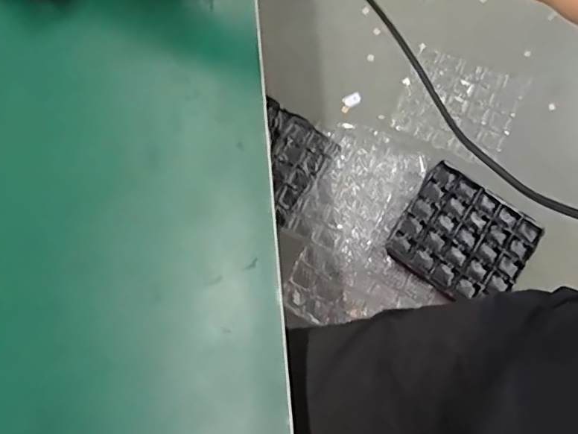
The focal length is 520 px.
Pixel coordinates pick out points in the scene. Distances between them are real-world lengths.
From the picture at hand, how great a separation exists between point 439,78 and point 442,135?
0.491 ft

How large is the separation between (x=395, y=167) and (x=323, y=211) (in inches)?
7.70

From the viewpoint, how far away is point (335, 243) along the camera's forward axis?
1.12 m

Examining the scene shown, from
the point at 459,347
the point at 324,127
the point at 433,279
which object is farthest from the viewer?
the point at 324,127

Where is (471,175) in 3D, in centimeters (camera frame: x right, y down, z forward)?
(40.8, -9.3, 113.9)

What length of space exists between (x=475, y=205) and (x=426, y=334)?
0.70 meters

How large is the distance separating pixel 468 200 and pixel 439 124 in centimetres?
19.3

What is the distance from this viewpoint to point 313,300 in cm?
110.2

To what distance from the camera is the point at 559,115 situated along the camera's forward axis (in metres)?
1.17

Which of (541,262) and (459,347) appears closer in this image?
(459,347)

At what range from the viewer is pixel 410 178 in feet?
3.77

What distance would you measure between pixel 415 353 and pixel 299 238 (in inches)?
24.46

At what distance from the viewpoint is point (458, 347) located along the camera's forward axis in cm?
49.6

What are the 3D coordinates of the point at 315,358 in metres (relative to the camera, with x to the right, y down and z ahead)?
(0.027, 0.143, 0.521)

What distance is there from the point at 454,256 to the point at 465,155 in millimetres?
244

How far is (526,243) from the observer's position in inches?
43.66

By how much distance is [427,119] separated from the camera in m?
1.20

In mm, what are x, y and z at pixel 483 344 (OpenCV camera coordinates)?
(188, 123, 490)

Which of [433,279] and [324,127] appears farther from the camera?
[324,127]

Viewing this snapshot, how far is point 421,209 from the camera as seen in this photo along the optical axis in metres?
1.13

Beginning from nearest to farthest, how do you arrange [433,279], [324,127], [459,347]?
[459,347]
[433,279]
[324,127]

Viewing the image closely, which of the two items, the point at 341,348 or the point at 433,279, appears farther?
the point at 433,279

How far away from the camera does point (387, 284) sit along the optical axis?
43.61 inches
